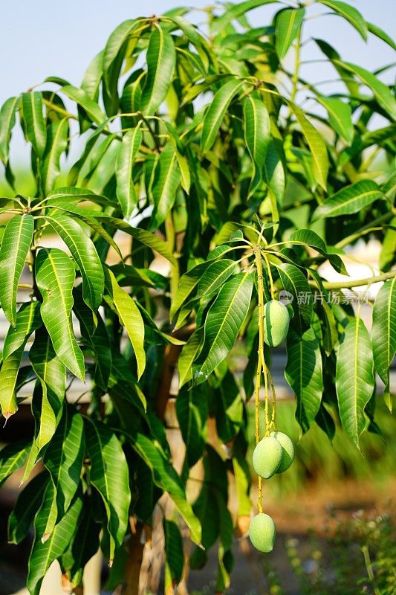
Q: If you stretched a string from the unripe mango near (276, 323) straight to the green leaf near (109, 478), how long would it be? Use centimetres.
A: 43.3 centimetres.
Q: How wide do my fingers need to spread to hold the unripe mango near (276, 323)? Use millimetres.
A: 32 millimetres.
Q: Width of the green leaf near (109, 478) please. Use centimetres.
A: 6.1 centimetres.
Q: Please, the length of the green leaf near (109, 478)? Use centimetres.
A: 21.5 centimetres.
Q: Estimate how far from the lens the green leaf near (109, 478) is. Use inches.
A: 64.8 inches.
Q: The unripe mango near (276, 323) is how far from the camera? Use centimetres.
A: 138.5 centimetres.
